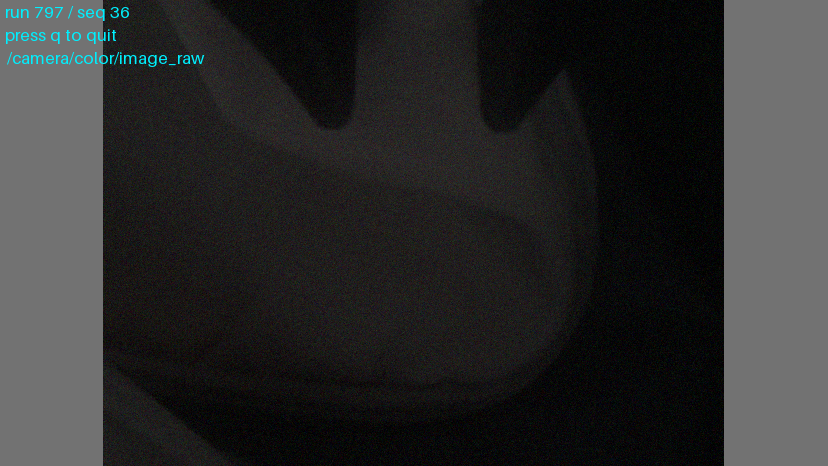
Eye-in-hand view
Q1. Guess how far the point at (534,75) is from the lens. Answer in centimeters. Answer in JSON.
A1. {"answer_cm": 9.7}

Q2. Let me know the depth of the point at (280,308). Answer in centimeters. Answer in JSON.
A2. {"answer_cm": 17.8}

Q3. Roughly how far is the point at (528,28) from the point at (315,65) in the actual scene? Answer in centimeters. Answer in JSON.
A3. {"answer_cm": 2.9}

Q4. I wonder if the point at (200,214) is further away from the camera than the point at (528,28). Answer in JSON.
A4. {"answer": true}

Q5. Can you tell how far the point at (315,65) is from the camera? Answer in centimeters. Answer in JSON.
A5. {"answer_cm": 9.5}

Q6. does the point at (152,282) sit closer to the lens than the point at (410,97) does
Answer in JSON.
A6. {"answer": false}

